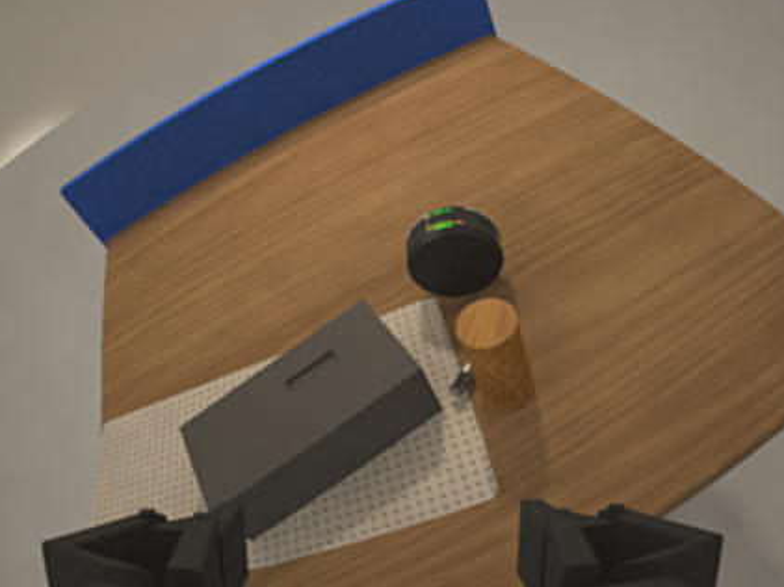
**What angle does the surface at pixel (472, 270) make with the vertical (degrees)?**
0

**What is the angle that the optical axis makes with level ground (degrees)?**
44

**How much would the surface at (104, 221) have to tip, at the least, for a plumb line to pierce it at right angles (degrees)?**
90

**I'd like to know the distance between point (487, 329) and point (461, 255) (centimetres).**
12

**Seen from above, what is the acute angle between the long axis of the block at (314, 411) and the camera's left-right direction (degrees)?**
30

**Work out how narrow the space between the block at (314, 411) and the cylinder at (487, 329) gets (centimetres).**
3

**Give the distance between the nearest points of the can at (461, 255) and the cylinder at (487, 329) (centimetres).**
8

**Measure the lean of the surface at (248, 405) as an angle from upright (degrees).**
90

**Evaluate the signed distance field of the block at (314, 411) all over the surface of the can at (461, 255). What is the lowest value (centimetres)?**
5

